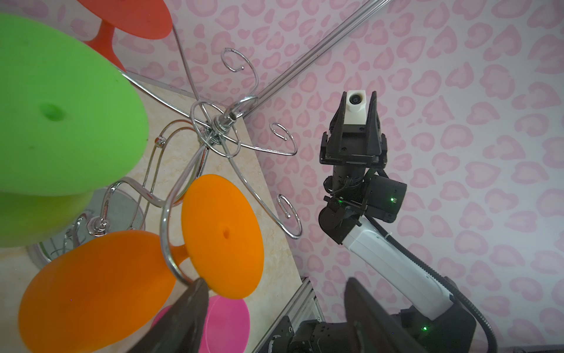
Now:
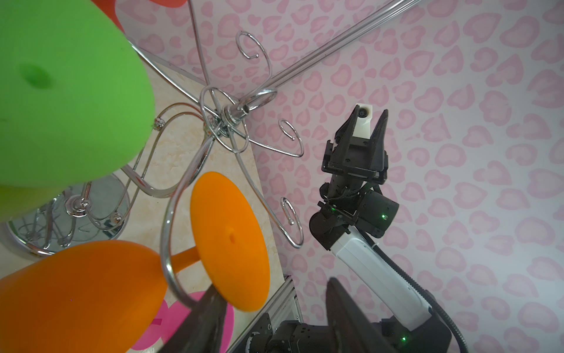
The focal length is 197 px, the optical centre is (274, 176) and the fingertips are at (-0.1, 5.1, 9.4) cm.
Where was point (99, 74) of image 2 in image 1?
[97, 103]
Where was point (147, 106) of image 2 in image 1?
[139, 124]
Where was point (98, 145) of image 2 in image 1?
[99, 159]
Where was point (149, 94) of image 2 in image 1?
[141, 114]
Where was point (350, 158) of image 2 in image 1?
[346, 147]
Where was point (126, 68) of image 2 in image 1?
[120, 96]
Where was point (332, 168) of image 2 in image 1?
[330, 159]
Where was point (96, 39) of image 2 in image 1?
[92, 76]
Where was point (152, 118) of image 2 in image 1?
[147, 135]
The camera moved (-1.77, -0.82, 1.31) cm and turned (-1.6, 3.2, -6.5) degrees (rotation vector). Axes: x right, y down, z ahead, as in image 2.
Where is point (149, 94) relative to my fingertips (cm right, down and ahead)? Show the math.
Same point in image 1: (141, 114)
Lens distortion: small
Corrected for the turn = (141, 114) rotated by (1.6, -3.2, 6.5) degrees = (132, 89)
Parallax in x = 132 − 149 = -17 px
Pixels from centre = 132 − 274 = -142 px
Depth = (focal length × move right − pixels from centre × move ahead) / parallax = (197 × (-1.77) − (-142) × 1.31) / (-17) = (-348.69 − (-186.02)) / (-17) = -162.67 / (-17) = 9.6 cm
Right of the camera ≈ -6.1 cm
Down from the camera ≈ -3.7 cm
From the fingertips = (right, down, depth) − fingertips = (-6.1, -3.7, 9.6) − (-0.1, 5.1, 9.4) = (-6.0, -8.8, 0.2) cm
Would closing now pinch that exact spot? no
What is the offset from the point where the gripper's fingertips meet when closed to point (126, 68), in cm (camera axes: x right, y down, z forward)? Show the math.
Same point in image 1: (120, 96)
Lens distortion: small
Corrected for the turn = (120, 96) rotated by (1.6, -3.2, 6.5) degrees = (110, 67)
Parallax in x = 110 − 126 = -16 px
Pixels from centre = 110 − 274 = -164 px
Depth = (focal length × move right − pixels from centre × move ahead) / parallax = (197 × (-1.77) − (-164) × 1.31) / (-16) = (-348.69 − (-214.84)) / (-16) = -133.85 / (-16) = 8.4 cm
Right of the camera ≈ -6.3 cm
Down from the camera ≈ -4.3 cm
From the fingertips = (right, down, depth) − fingertips = (-6.3, -4.3, 8.4) − (-0.1, 5.1, 9.4) = (-6.2, -9.4, -1.0) cm
Would closing now pinch that exact spot? no
